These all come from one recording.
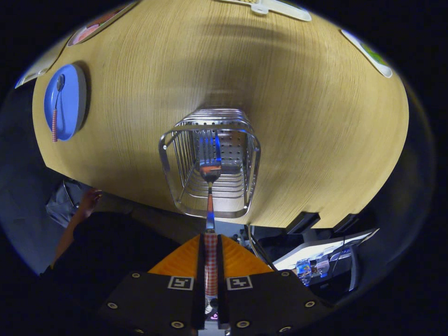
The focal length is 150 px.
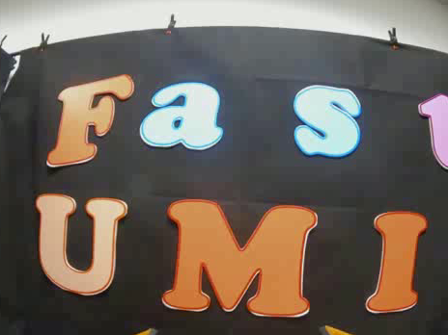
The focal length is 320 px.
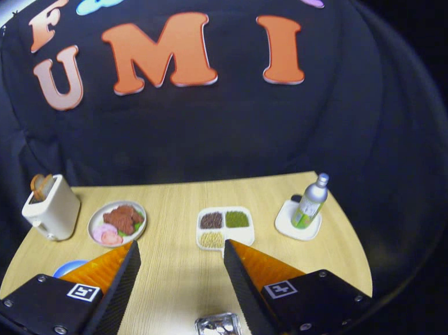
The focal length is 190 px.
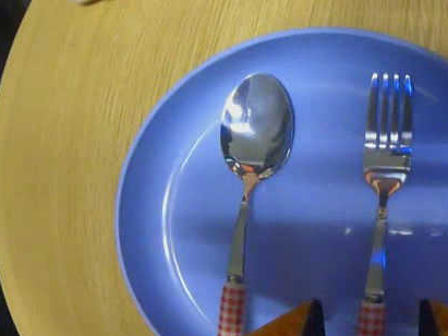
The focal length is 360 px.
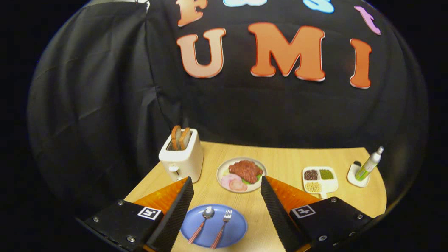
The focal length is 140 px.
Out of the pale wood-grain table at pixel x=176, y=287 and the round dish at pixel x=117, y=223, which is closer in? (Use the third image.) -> the pale wood-grain table
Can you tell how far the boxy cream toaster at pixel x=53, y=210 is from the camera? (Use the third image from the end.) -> 14.6in
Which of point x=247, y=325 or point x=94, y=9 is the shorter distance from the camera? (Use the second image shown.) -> point x=247, y=325
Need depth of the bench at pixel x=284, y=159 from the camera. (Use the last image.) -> 23.3in
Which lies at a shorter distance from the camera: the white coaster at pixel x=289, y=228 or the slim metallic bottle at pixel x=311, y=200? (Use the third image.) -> the slim metallic bottle
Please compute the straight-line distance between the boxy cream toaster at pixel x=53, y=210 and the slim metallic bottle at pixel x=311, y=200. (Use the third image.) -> 27.5in
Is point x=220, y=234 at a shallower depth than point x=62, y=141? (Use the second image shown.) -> yes
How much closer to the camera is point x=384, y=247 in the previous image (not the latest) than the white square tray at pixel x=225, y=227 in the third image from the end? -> 13.9in
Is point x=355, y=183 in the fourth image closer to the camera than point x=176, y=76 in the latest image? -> yes
